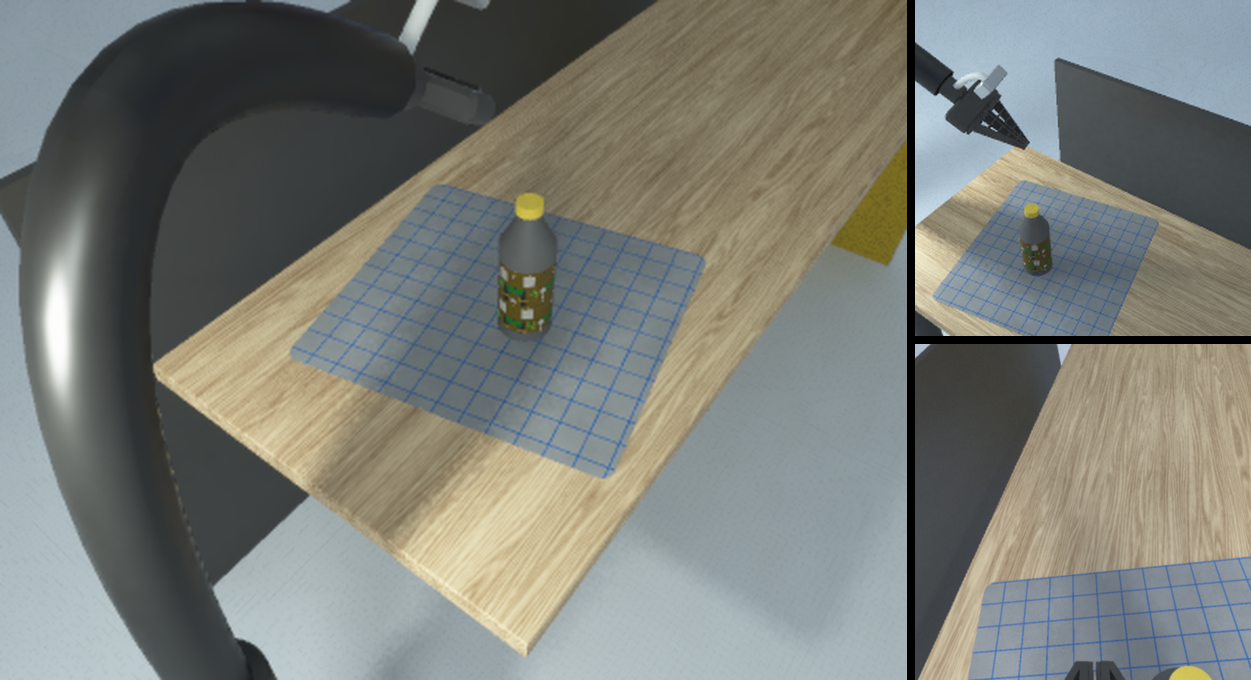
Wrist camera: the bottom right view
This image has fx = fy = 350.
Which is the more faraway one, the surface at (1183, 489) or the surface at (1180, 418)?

It would be the surface at (1180, 418).

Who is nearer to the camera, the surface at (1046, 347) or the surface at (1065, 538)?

I'd say the surface at (1065, 538).

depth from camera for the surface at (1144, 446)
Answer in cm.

About 69.5 centimeters.

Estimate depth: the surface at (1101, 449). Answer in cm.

I'd say 70.9 centimeters.

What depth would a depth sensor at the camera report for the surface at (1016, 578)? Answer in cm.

Around 52.7 centimeters.

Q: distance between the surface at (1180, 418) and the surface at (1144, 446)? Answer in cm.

Close to 12.1 centimeters.

